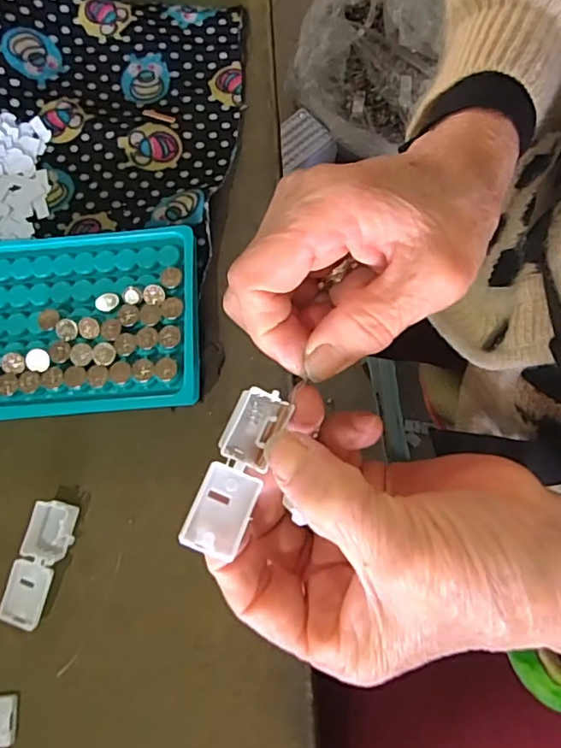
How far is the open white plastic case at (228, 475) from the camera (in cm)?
18.8
